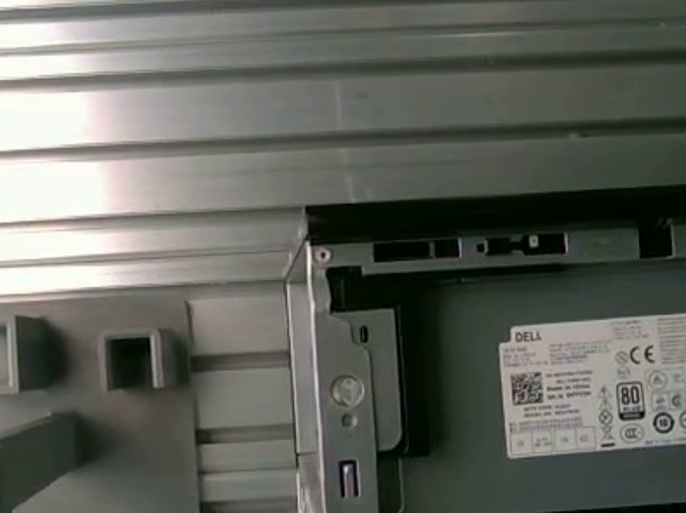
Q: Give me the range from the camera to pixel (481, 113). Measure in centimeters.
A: Roughly 40.5 centimeters.
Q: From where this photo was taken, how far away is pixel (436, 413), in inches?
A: Its depth is about 8.7 inches.
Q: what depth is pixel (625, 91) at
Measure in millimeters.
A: Its depth is about 416 millimeters.
